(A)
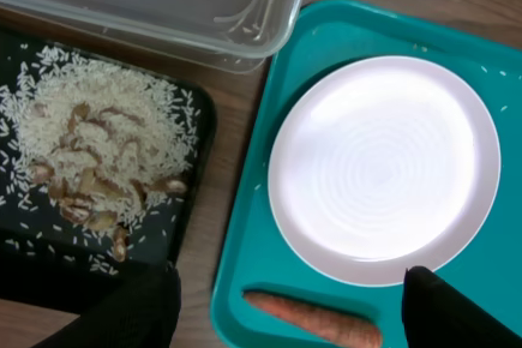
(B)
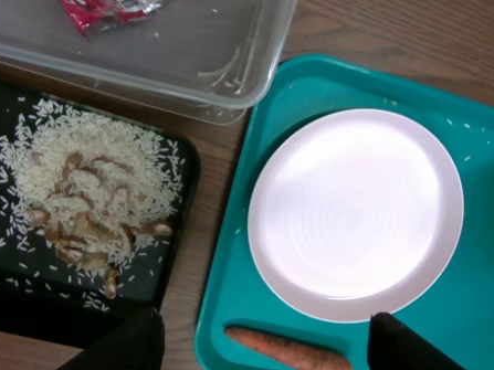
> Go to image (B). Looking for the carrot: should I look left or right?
right
